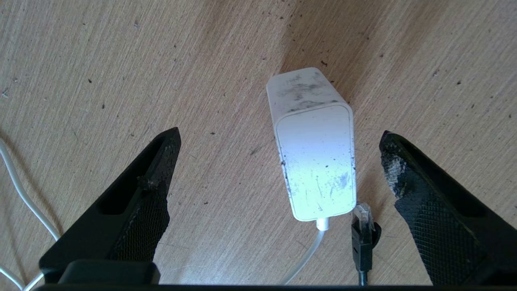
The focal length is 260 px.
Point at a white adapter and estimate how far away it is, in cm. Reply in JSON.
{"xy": [316, 157], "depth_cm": 9.8}
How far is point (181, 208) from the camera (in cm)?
17.0
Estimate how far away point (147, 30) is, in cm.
13.9
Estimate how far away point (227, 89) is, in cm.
14.6
